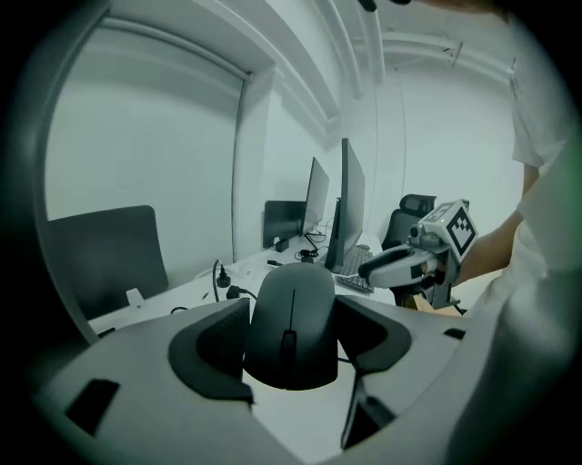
Operator: At what distance from the camera does pixel (294, 109) appear?
A: 1.105 metres
B: 0.737 metres
Robot: B
Operator: Estimate the camera's range to pixel (237, 272).
A: 0.409 metres
B: 0.580 metres
C: 0.289 metres
Robot: A
Operator: Between the mouse @ (294, 312) and pixel (364, 168), how far is it?
A: 2.733 metres
B: 0.937 metres
C: 1.600 metres
Robot: C
